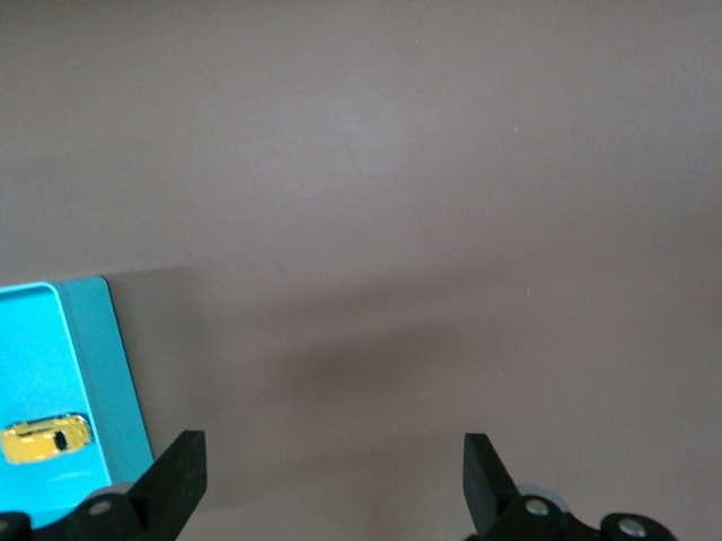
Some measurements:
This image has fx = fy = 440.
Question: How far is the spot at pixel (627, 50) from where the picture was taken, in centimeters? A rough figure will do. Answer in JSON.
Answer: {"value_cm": 50}

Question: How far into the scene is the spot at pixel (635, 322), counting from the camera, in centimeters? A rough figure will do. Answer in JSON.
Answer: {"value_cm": 56}

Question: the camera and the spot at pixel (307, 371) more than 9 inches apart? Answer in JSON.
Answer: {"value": true}

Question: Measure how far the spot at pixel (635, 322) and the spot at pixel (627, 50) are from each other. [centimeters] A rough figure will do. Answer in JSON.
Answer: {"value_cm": 33}

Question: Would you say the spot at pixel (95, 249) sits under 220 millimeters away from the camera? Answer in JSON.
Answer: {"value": false}

